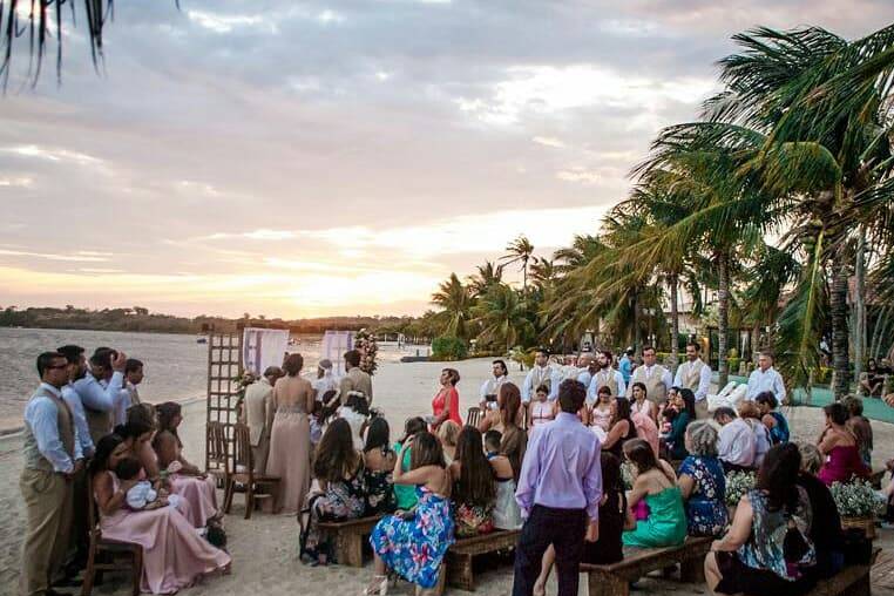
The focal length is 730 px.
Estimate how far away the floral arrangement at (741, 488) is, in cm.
706.2
